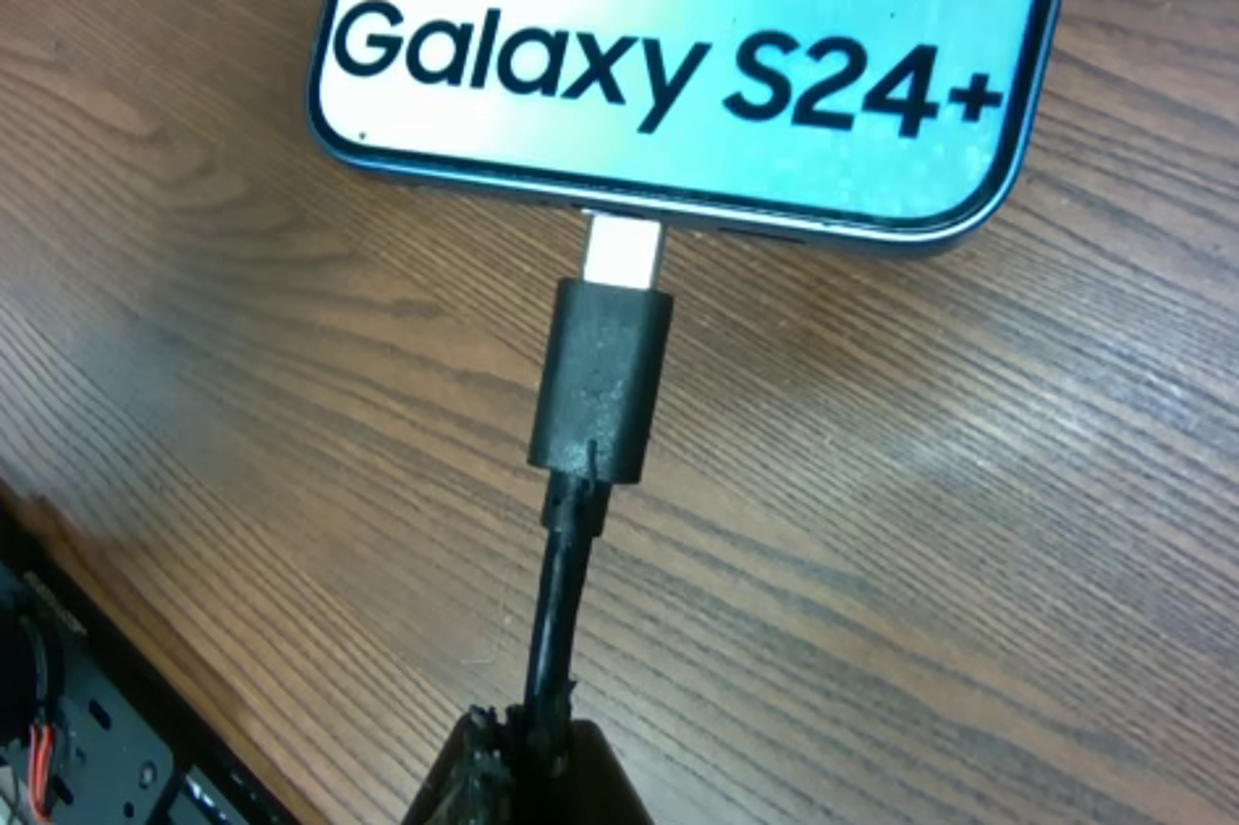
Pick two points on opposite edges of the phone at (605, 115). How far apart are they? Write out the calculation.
Physical size ≈ 7.4 cm
Endpoints: (310, 115), (1033, 115)
Size in pixels = 1033 − 310 = 723 px
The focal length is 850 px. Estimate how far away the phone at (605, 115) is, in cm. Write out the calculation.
Distance from the camera = focal length × physical size ÷ size in pixels = 850 × 7.4 ÷ 723 = 8.7 cm
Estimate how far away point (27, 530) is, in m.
0.419
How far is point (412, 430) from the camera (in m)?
0.324
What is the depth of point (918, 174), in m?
0.082
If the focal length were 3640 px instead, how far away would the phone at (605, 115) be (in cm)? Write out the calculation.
Distance from the camera = focal length × physical size ÷ size in pixels = 3640 × 7.4 ÷ 723 = 37.3 cm
